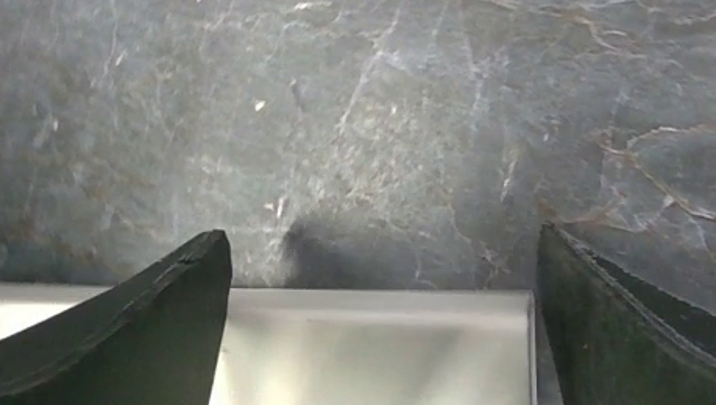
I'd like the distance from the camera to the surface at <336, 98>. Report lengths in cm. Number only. 16.8
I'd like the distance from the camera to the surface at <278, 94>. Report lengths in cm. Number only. 17.2
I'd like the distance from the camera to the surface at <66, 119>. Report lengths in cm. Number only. 19.3
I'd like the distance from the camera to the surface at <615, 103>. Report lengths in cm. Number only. 14.7
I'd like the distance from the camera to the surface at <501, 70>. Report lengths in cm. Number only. 15.4
